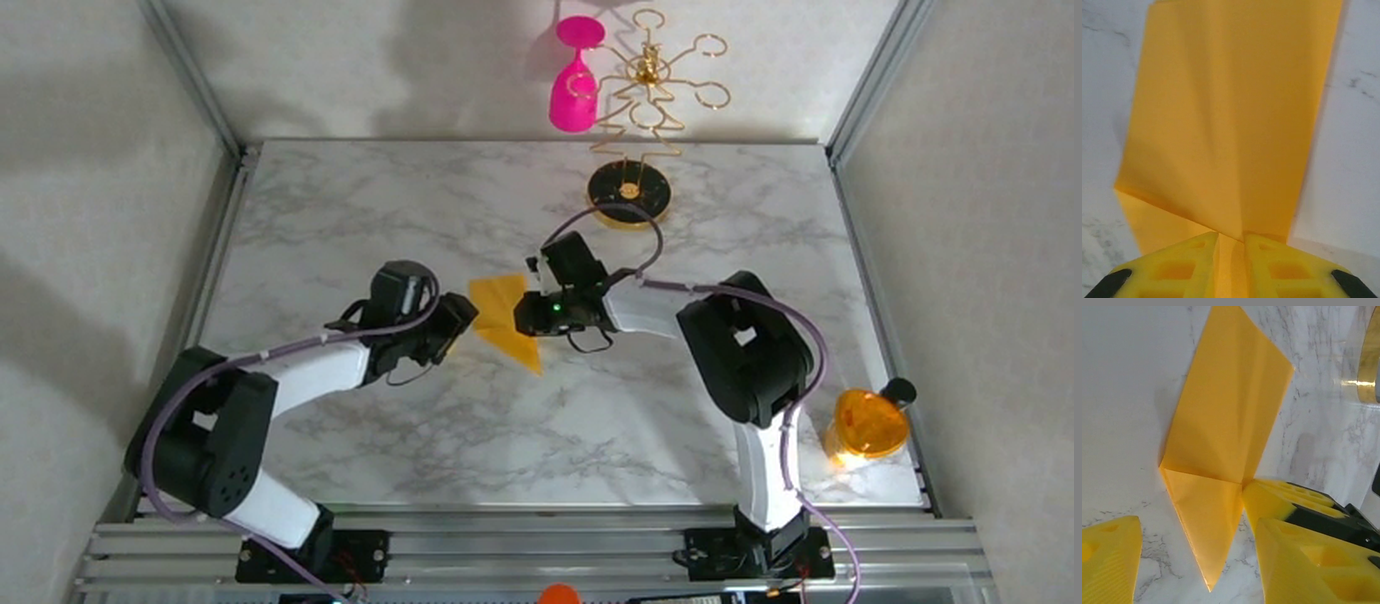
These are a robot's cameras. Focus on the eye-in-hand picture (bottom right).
to point at the paper at <1228, 418> how must the gripper move in left right and up down
Report lengths in m.
0.019 m to the right, then 0.014 m up
if the hand moves 0.14 m straight ahead, does it still fall short of the paper at <1228, 418>
Nope
